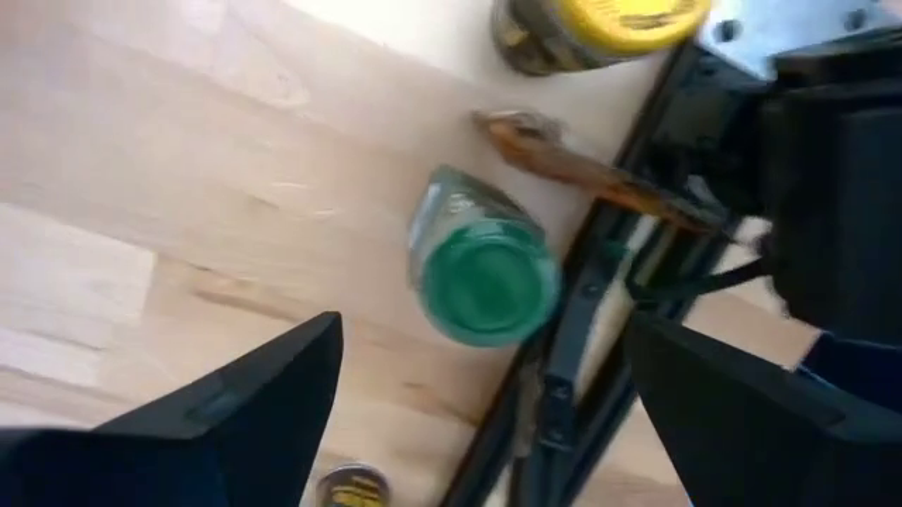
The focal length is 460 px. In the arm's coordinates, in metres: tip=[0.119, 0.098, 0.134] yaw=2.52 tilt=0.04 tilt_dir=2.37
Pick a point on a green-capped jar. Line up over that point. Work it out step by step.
Green-capped jar: pixel (484, 276)
Spot straight below the gripper: (480, 272)
Gap right in the image ≈ 0.001 m
Gap up in the image ≈ -0.001 m
Image right, in the arm's axes = (cos(yaw), sin(yaw)) = (cos(2.52), sin(2.52)) = (-0.813, 0.582)
Image up, in the arm's axes = (-sin(yaw), cos(yaw)) = (-0.582, -0.813)
Move = gap right · image right + gap up · image up = 0.001 · (-0.813, 0.582) + (-0.001) · (-0.582, -0.813) = (0.000, 0.001) m
Goal = tip + move = (0.119, 0.098) + (0.000, 0.001) = (0.119, 0.099) m
Length of the move = √(0.000² + 0.001²) = 0.001 m
Lined up before the move (within 0.02 m)? 0.001 < 0.02, so yes
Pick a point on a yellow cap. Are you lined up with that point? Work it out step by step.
Yellow cap: pixel (599, 21)
Spot straight below the gripper: (480, 272)
Gap right in the image ≈ 0.032 m
Gap up in the image ≈ 0.071 m
Image right, in the arm's axes = (cos(yaw), sin(yaw)) = (cos(2.52), sin(2.52)) = (-0.813, 0.582)
Image up, in the arm's axes = (-sin(yaw), cos(yaw)) = (-0.582, -0.813)
Move = gap right · image right + gap up · image up = 0.032 · (-0.813, 0.582) + 0.071 · (-0.582, -0.813) = (-0.067, -0.039) m
Goal = tip + move = (0.119, 0.098) + (-0.067, -0.039) = (0.052, 0.059) m
Length of the move = √((-0.067)² + (-0.039)²) = 0.078 m
Lined up (within 0.02 m)? 0.078 ≥ 0.02, so no
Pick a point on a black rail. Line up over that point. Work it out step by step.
Black rail: pixel (578, 337)
Spot straight below the gripper: (480, 272)
Gap right in the image ≈ 0.059 m
Gap up in the image ≈ -0.069 m
Image right, in the arm's axes = (cos(yaw), sin(yaw)) = (cos(2.52), sin(2.52)) = (-0.813, 0.582)
Image up, in the arm's axes = (-sin(yaw), cos(yaw)) = (-0.582, -0.813)
Move = gap right · image right + gap up · image up = 0.059 · (-0.813, 0.582) + (-0.069) · (-0.582, -0.813) = (-0.008, 0.090) m
Goal = tip + move = (0.119, 0.098) + (-0.008, 0.090) = (0.111, 0.188) m
Length of the move = √((-0.008)² + 0.090²) = 0.090 m
Lined up before the move (within 0.02 m)? 0.090 ≥ 0.02, so no
